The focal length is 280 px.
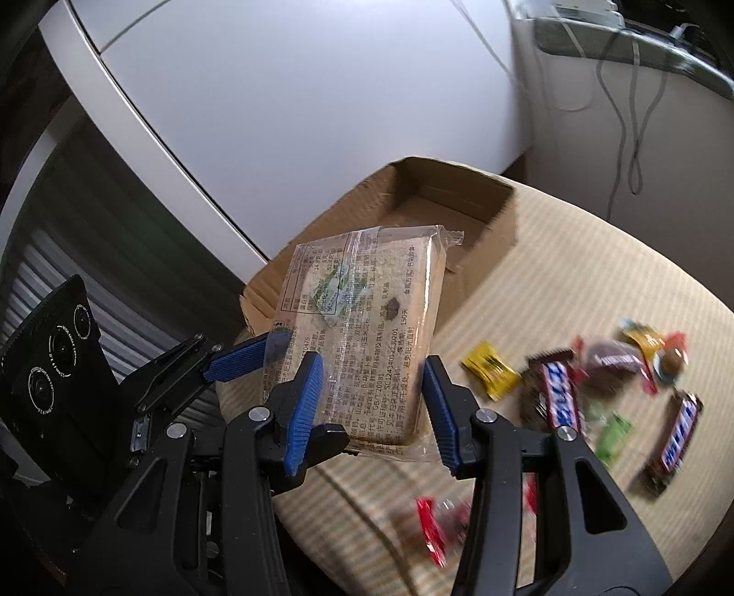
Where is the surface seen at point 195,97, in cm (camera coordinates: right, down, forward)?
(-17.1, -19.2, 19.2)

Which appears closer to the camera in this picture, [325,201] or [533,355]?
[533,355]

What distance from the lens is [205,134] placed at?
0.22 meters

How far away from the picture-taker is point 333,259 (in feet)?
0.49

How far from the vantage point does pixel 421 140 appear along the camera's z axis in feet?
1.23

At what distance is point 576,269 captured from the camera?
0.706 feet

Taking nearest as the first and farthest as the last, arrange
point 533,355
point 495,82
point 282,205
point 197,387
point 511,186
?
point 197,387 < point 533,355 < point 511,186 < point 282,205 < point 495,82

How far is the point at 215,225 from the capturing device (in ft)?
0.90

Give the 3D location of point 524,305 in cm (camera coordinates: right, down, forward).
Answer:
(13.7, 1.2, 22.3)

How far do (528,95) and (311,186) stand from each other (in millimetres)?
514

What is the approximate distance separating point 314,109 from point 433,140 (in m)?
0.20

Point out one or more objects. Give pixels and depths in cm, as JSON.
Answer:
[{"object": "yellow candy", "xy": [489, 369], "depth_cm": 20.0}, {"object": "box", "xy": [441, 206], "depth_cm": 32.8}, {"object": "woven beige mat", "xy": [574, 257], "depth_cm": 22.2}]

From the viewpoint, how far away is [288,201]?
319 millimetres

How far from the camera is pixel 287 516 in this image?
0.617ft

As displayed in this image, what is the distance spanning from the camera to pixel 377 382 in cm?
11.3

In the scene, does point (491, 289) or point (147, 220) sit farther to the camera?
point (147, 220)

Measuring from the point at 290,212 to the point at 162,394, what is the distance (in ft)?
0.85
